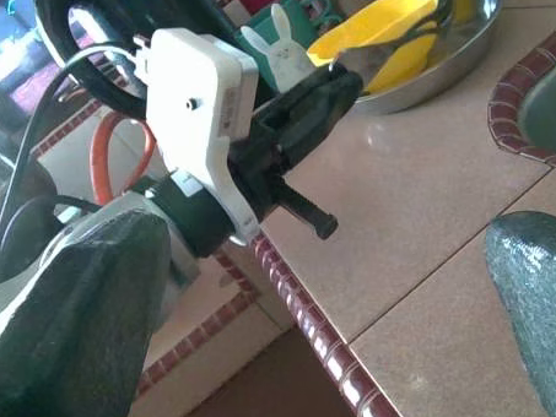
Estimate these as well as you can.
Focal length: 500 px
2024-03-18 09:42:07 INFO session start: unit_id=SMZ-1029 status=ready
<question>Is the distance from the camera to the shallow metal dish at x=454, y=47 greater than the distance to the surface at x=500, y=140? Write 1 for yes and 0 for no.</question>
<answer>1</answer>
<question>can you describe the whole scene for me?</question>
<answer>a robot arm is stretched out over a counter with beige tiles and dark red trim along the edges. its black gripper has a white bracket on it, and near its tip there's a metal bowl with something yellow inside. the camera's own dark gripper fingers poke in from the lower left and the right side.</answer>
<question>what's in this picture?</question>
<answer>a robot arm with a black gripper and a white camera mount reaches over a tiled counter, with a metal bowl and some other items at the back.</answer>
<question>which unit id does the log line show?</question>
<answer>SMZ-1029</answer>
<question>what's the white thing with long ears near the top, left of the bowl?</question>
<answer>it's a white bunny-shaped item with a little face on it.</answer>
